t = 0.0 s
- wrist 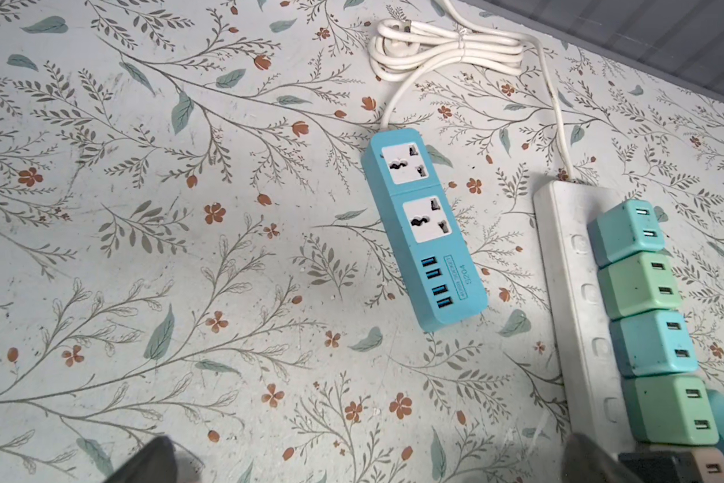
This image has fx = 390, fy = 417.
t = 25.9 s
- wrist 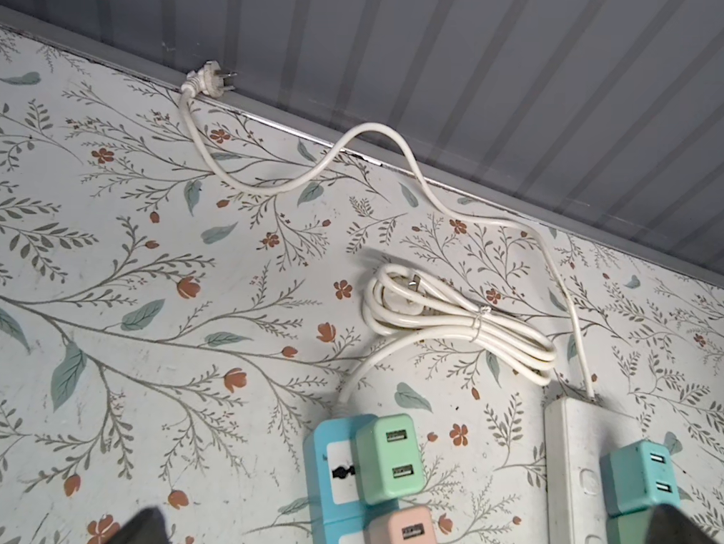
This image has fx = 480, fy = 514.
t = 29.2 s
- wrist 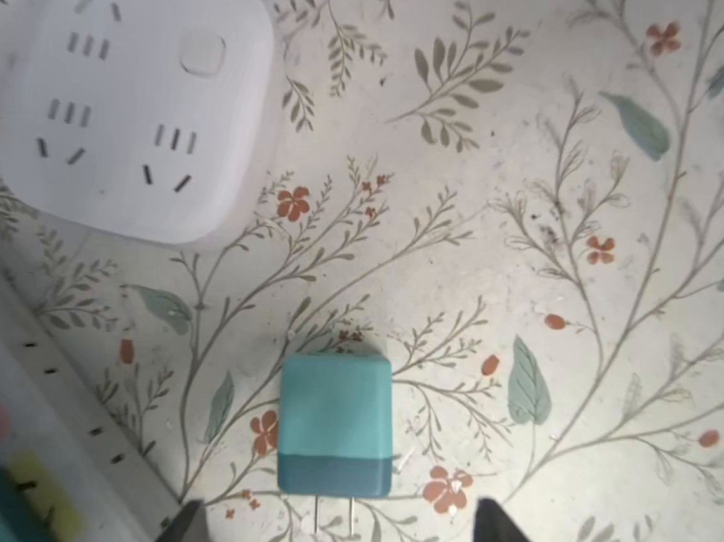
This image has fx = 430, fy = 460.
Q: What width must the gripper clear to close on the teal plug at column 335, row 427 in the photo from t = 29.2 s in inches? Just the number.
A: 1.6
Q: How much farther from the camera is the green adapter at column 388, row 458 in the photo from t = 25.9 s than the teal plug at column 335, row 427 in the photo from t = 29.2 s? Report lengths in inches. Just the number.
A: 4.7
